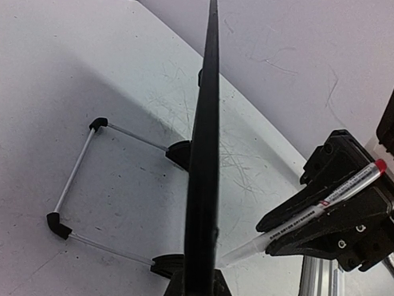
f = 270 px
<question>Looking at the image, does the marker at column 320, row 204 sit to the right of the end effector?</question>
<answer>yes</answer>
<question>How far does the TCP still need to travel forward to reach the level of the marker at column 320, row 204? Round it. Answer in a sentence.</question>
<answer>The along-axis distance from the fingertips to the marker at column 320, row 204 works out to 5 cm.</answer>
